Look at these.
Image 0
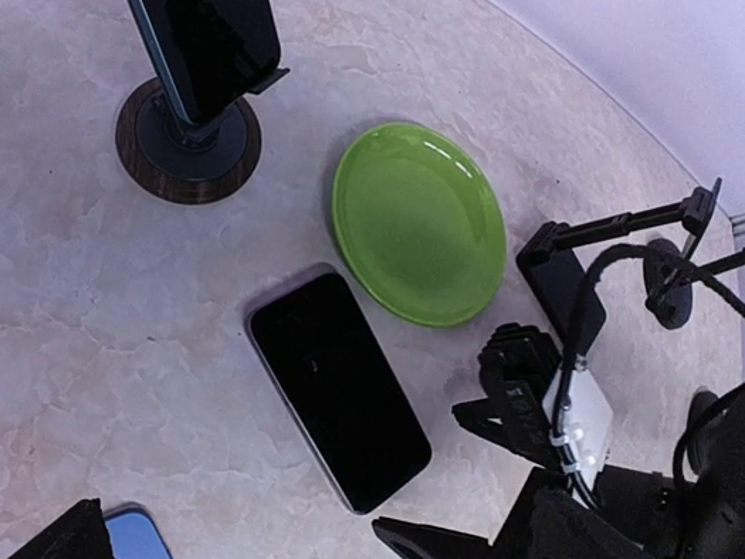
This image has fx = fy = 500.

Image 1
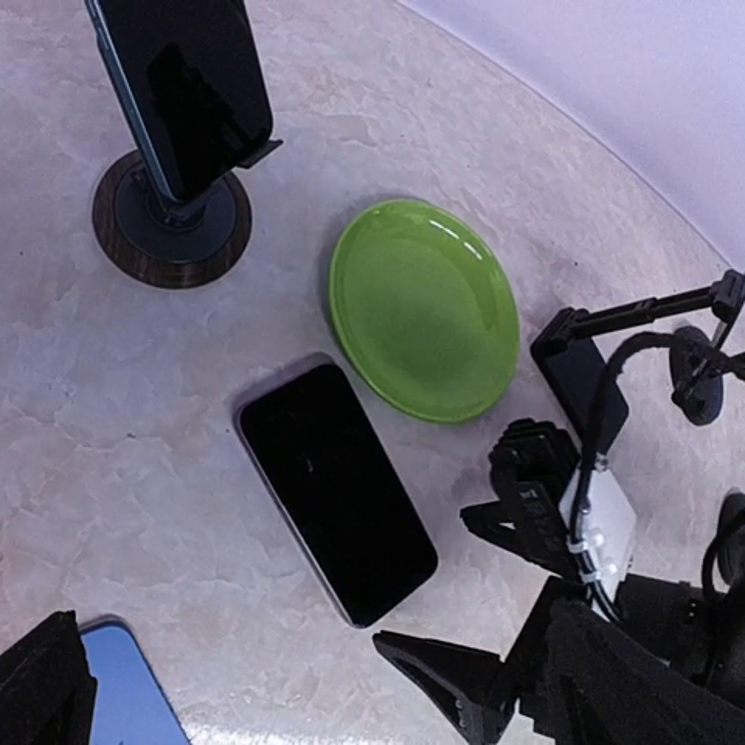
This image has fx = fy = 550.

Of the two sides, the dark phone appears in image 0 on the left.
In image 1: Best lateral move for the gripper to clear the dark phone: right.
